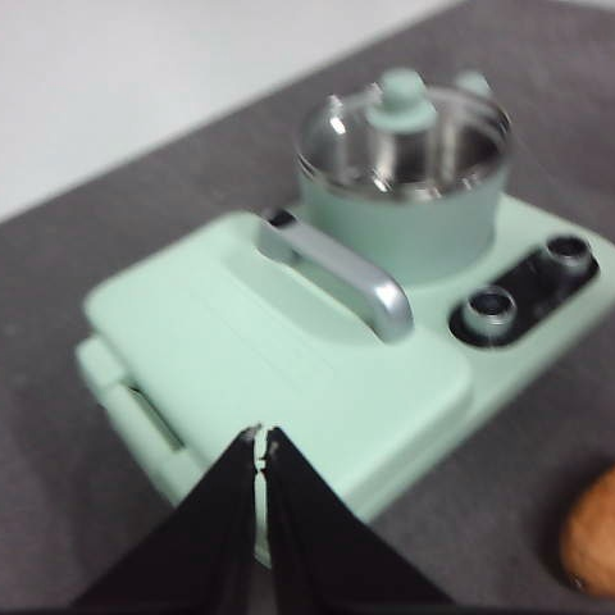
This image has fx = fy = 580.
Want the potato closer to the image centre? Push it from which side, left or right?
right

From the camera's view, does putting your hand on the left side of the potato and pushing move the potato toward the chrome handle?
no

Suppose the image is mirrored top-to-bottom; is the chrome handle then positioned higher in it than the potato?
no

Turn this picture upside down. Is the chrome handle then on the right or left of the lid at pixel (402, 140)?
right

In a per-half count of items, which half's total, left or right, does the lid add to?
right

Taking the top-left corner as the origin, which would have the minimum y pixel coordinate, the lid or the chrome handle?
the lid

